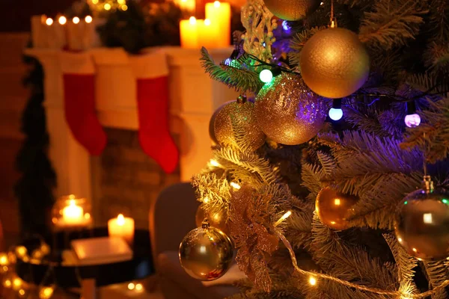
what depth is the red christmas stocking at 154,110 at 11.2 feet
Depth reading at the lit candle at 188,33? 10.5 feet
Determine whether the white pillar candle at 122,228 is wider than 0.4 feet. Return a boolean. false
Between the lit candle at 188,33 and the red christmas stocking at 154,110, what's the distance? 1.1 feet
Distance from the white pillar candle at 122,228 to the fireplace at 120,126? 2.4 feet
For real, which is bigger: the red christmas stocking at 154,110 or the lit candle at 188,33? the red christmas stocking
